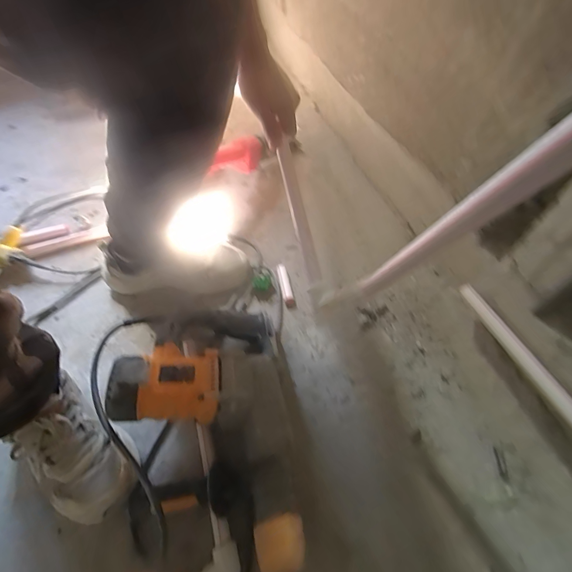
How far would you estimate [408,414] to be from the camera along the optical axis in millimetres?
484

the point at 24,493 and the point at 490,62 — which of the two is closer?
the point at 490,62

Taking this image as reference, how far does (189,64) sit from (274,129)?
142 millimetres

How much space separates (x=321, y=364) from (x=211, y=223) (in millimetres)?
694

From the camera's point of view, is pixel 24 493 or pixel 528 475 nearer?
pixel 528 475

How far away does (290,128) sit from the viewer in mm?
486

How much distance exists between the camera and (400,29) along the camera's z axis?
482 millimetres

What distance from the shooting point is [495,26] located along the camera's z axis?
337mm

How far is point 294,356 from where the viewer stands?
0.560 meters

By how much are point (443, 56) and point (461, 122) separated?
0.309 feet

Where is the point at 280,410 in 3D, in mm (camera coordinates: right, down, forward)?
(-8, 172, 440)

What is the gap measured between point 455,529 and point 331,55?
0.898 meters

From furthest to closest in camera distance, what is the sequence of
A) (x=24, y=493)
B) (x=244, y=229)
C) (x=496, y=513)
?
(x=244, y=229) → (x=24, y=493) → (x=496, y=513)

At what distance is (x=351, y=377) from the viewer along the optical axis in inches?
20.73

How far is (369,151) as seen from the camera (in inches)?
27.64

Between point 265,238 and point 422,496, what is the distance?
0.549m

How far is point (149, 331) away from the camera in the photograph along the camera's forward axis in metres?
0.600

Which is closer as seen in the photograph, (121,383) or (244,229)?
(121,383)

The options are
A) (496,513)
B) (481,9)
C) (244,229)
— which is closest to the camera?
(481,9)

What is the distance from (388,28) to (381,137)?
0.173 m

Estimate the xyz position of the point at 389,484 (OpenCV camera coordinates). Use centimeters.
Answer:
(14.4, 27.7, 44.5)

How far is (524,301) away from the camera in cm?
40.1

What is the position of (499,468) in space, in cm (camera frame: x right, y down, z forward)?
(28.5, 24.3, 42.6)
